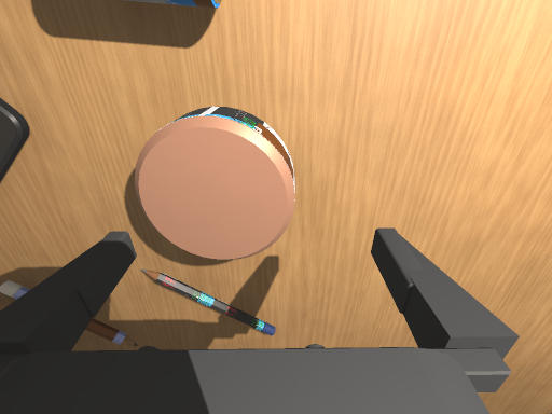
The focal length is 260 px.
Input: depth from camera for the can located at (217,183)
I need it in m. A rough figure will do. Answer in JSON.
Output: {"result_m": 0.13}
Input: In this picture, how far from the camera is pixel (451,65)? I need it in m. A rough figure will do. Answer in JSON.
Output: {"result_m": 0.13}
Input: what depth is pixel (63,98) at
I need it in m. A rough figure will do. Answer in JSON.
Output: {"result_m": 0.15}
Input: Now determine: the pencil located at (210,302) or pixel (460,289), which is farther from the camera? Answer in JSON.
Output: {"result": "pencil located at (210,302)"}
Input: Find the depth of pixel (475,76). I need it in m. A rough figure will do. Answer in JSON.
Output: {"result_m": 0.13}
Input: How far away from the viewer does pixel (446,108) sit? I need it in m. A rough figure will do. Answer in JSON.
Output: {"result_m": 0.14}
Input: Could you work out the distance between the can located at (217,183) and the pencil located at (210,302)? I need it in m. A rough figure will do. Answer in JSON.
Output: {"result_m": 0.13}
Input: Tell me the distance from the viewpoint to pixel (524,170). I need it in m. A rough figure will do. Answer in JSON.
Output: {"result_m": 0.16}
